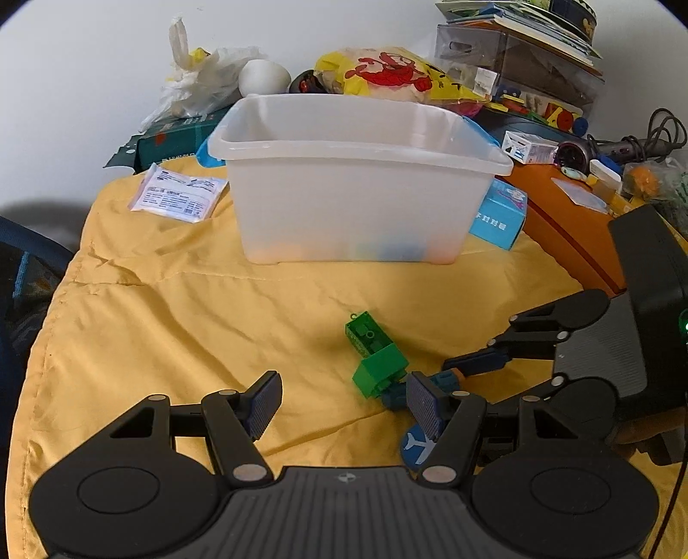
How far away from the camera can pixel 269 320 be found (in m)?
0.271

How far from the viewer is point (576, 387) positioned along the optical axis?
13.2 cm

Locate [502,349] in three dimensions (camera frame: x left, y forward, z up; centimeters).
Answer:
(-11.6, 20.9, -3.2)

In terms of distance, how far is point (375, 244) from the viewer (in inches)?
12.67

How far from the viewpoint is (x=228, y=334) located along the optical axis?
0.836 ft

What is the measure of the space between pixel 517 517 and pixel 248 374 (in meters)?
0.217

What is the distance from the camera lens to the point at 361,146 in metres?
0.225

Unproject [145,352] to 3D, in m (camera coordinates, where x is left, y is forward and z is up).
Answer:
(0.159, 0.223, -0.039)

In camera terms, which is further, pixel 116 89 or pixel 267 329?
pixel 116 89

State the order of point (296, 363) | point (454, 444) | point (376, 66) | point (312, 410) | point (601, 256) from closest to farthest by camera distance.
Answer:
point (454, 444) < point (312, 410) < point (296, 363) < point (601, 256) < point (376, 66)

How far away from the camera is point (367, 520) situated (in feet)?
0.150

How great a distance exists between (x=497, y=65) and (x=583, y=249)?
1.116 feet

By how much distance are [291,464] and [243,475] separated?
14.8 cm

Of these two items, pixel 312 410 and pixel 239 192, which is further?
pixel 239 192

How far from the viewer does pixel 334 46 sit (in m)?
0.519

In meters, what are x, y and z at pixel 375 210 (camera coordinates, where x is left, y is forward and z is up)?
(-0.031, 0.286, 0.087)

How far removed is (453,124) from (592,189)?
282mm

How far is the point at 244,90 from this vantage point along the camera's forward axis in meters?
0.465

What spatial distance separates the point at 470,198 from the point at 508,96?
15.04 inches

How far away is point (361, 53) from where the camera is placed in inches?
16.52

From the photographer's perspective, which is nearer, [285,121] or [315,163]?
[315,163]

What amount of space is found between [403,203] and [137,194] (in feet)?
1.128

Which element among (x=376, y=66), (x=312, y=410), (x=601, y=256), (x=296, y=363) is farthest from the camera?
(x=376, y=66)
